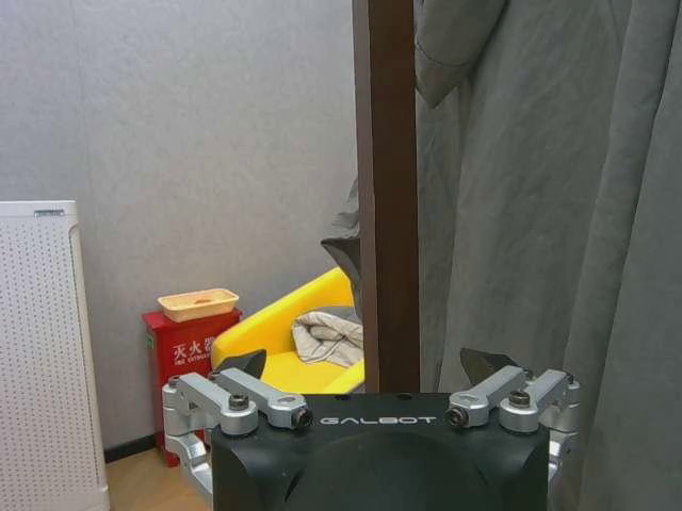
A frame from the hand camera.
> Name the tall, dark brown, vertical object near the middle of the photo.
A post or frame edge
> Compute the depth of the spot located at (533, 212) in camera coordinates.
~20.5 cm
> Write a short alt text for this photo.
A robot gripper faces a room corner with a seat, a red fire extinguisher box and grey curtains.
> In three-dimensional space, how far apart are pixel (131, 259) and pixel (475, 216)?
~168.5 cm
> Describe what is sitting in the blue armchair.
The armchair is actually yellow, and a bundled grey and cream cloth is sitting in it.
> How long would a straight line from the spot located at (533, 212) to pixel (378, 197) be?
~12.0 cm
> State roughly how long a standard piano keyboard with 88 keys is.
About 1.2 metres
> Is the distance from the camera to pixel (378, 197) greater than the distance to pixel (131, 259)? (Y/N)
N
